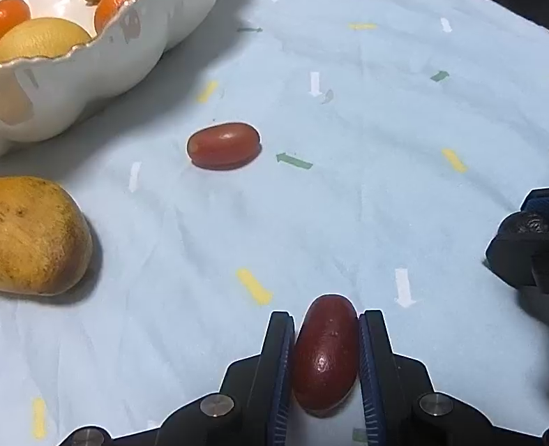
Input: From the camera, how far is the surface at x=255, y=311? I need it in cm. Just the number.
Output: 13.7
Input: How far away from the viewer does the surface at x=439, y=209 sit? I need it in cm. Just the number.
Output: 14.9
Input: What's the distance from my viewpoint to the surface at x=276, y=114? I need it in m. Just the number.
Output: 0.191
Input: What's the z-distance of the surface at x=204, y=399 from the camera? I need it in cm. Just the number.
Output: 8.1
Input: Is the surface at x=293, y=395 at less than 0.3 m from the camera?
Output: yep
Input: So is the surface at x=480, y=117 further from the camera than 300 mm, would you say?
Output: nope
